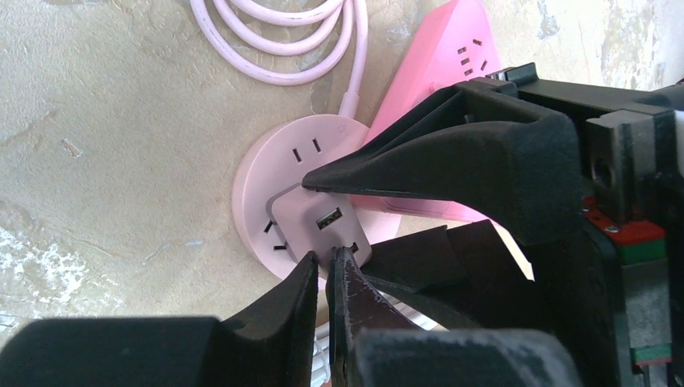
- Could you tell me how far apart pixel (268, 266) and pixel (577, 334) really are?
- 13.8 cm
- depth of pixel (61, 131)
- 16.2 cm
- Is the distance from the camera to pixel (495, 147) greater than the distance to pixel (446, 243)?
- nope
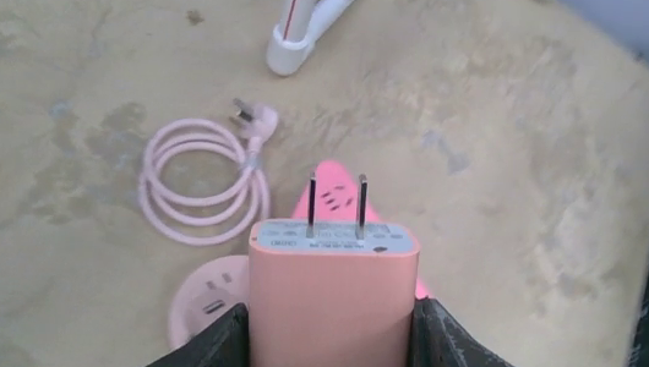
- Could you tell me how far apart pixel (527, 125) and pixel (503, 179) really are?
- 9.0 cm
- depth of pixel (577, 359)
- 47.7 cm
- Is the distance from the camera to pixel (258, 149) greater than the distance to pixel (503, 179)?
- nope
